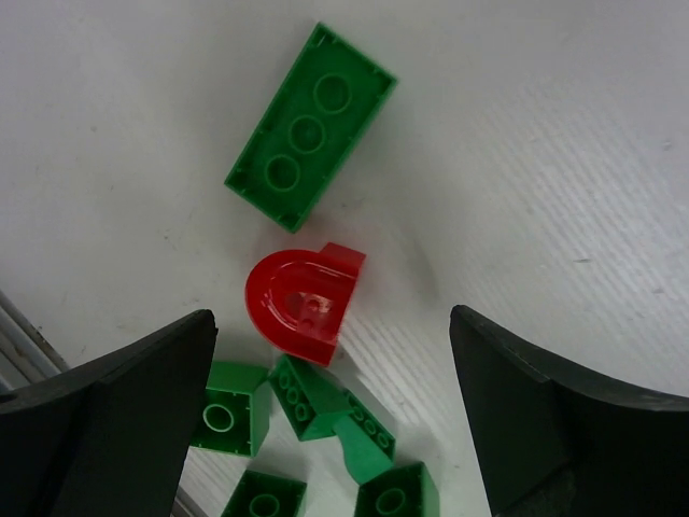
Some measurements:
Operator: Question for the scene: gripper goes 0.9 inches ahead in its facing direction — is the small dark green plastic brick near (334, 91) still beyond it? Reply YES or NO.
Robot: YES
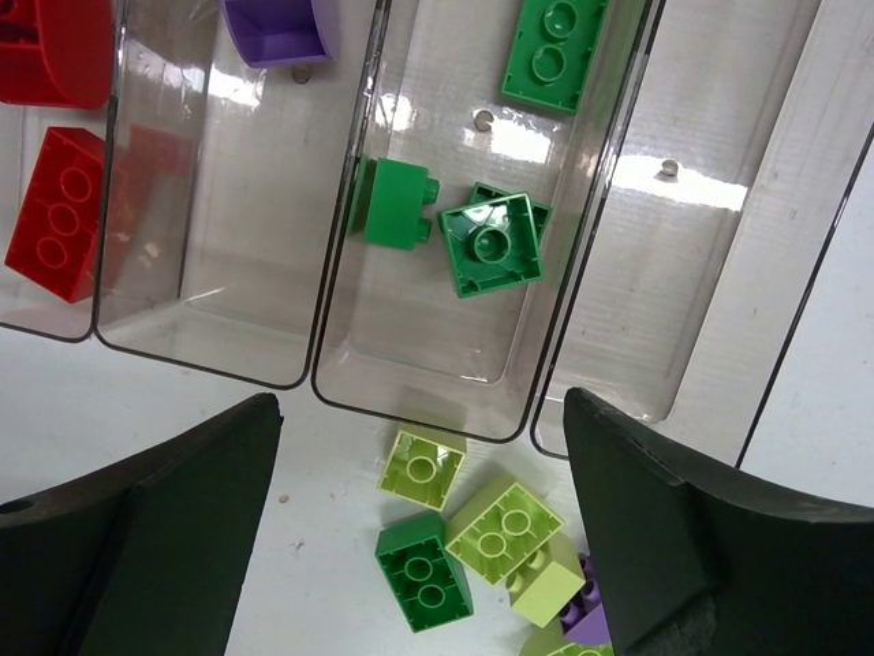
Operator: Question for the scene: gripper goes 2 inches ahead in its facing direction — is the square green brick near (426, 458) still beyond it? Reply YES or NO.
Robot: NO
